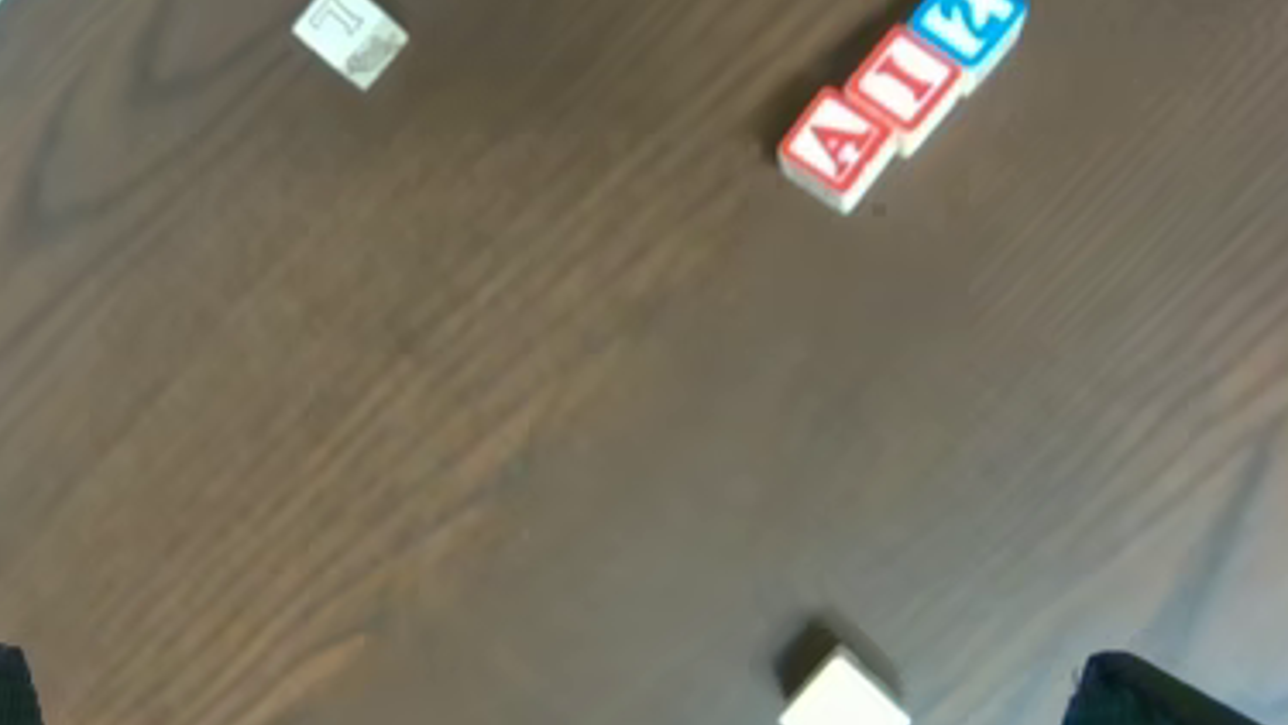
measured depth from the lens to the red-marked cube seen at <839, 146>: 39 cm
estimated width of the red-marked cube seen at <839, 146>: 3 cm
